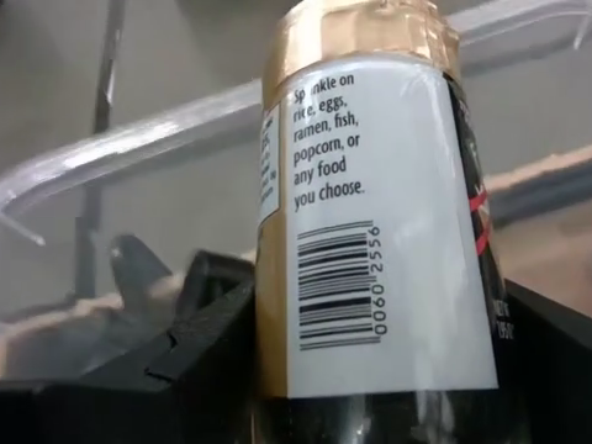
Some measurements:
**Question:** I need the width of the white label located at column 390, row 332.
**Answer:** 1.5 in

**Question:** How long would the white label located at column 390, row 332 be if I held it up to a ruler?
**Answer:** 2.7 in

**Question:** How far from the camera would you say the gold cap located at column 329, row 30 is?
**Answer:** 3.8 in

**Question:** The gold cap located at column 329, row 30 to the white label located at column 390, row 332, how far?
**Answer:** 2.8 in

